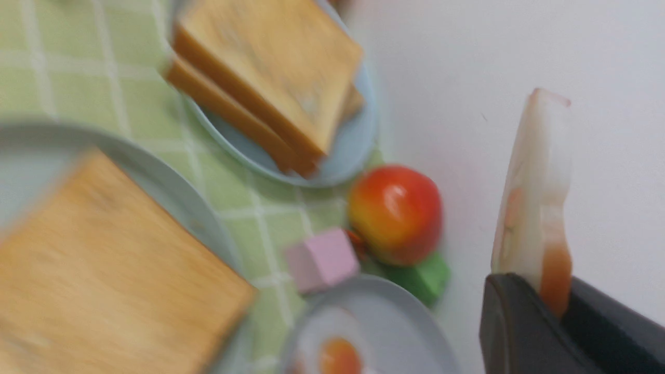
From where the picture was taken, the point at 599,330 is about 0.085 m away.
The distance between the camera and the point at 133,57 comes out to 0.321 m.
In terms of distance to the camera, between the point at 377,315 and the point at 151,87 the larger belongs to the point at 377,315.
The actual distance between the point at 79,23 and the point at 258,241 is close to 0.184 m.
